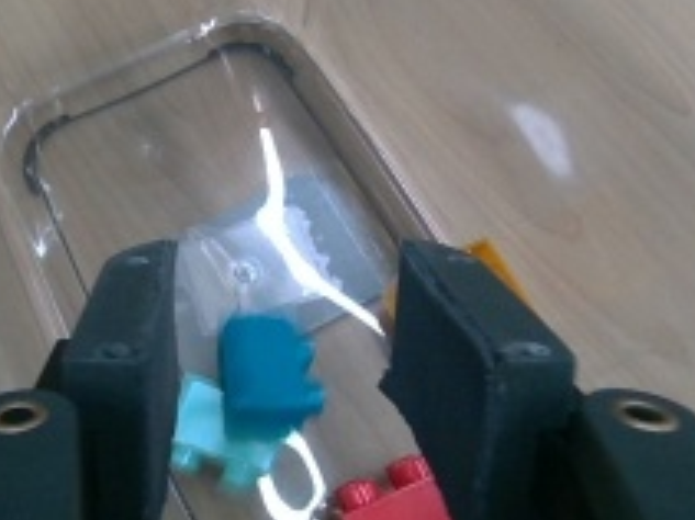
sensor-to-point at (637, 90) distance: 10.9 inches
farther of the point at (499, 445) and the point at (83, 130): the point at (83, 130)
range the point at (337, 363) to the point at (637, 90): 5.9 inches
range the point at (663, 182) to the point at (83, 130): 8.0 inches
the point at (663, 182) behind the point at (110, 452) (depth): 7.6 inches
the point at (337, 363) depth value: 8.9 inches
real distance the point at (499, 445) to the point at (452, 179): 7.4 inches
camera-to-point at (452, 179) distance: 10.1 inches
